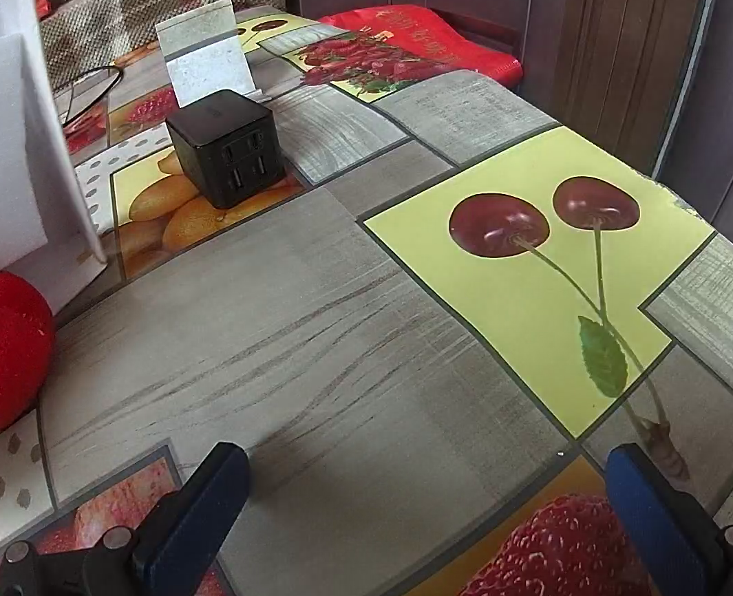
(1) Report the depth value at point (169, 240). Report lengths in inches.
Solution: Roughly 7.3 in.
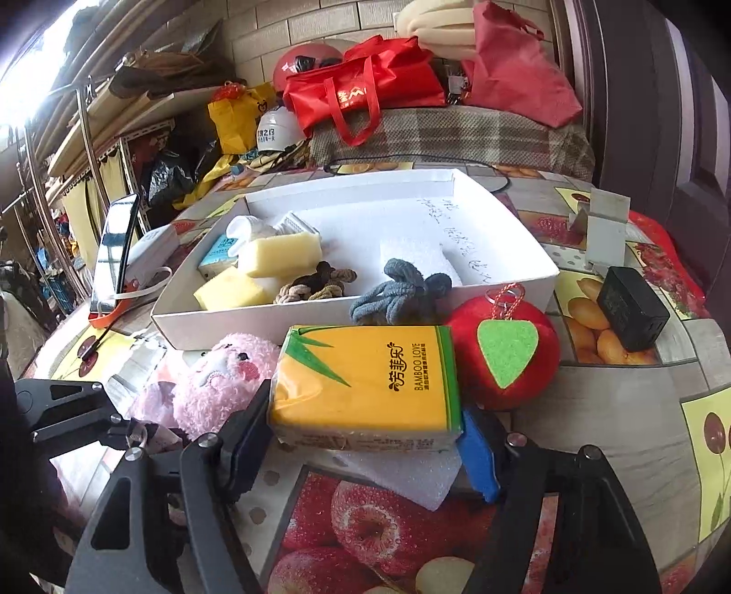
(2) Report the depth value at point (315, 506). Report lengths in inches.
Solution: Roughly 4.4 in.
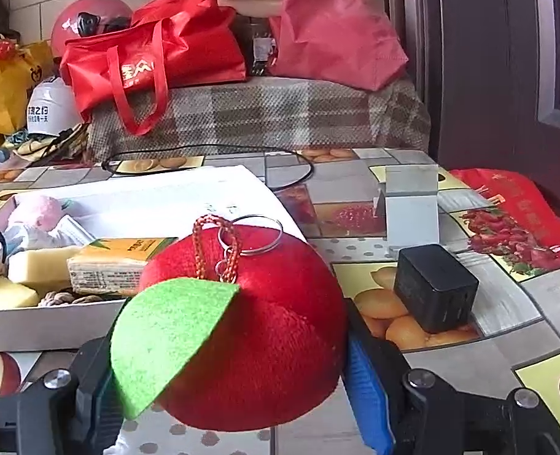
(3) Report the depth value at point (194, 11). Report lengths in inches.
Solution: Roughly 26.1 in.
